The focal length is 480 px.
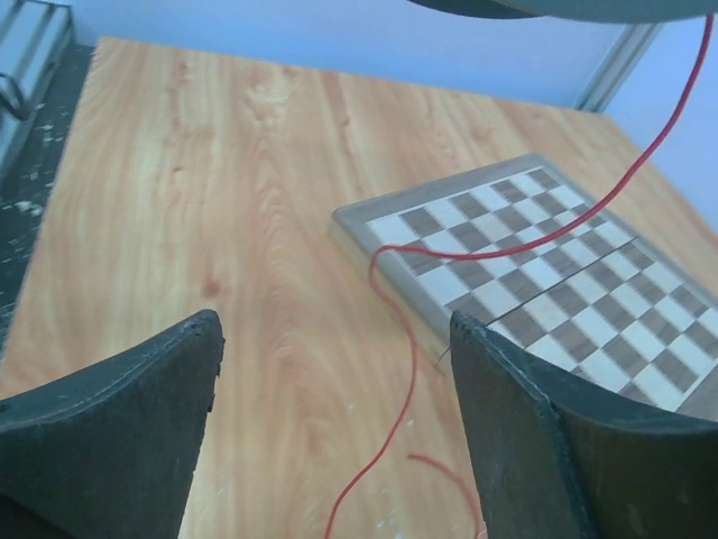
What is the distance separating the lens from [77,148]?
39.1 centimetres

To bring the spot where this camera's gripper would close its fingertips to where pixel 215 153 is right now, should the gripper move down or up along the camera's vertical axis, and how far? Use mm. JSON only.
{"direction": "up", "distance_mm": 122}

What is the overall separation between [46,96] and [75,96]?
0.02 m

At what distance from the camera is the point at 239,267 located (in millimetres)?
355

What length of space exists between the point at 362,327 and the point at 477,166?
275mm

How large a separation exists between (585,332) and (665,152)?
43.1cm

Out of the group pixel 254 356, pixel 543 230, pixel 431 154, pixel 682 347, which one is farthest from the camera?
pixel 431 154

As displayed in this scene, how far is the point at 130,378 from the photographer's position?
0.09 meters

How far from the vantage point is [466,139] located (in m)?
0.57

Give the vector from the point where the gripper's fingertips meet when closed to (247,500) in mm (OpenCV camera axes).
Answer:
(-52, 105, 104)

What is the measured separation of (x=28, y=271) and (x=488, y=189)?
38.3 cm

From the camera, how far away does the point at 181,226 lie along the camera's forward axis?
0.37m

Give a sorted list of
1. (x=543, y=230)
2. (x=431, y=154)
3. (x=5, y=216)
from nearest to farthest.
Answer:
(x=5, y=216), (x=543, y=230), (x=431, y=154)

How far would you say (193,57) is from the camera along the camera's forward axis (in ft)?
1.75

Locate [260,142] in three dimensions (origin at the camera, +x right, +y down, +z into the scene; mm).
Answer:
(-95, -123, 463)

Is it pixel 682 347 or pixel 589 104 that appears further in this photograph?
pixel 589 104

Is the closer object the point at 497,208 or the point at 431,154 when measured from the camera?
the point at 497,208

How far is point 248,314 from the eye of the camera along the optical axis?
330mm

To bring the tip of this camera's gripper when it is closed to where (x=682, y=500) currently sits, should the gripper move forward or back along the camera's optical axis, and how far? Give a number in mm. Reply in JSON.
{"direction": "back", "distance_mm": 100}

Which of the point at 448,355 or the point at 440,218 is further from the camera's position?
the point at 440,218

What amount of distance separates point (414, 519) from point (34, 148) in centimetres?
41.0

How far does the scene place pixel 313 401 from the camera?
0.30 meters

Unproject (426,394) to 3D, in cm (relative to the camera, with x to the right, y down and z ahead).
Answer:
(4.6, 8.4, 32.6)

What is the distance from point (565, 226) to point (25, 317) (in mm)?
428

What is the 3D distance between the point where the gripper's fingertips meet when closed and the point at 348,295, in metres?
0.21

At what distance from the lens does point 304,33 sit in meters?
0.58

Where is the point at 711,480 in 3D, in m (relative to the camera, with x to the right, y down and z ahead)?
(0.033, 0.020, 0.045)
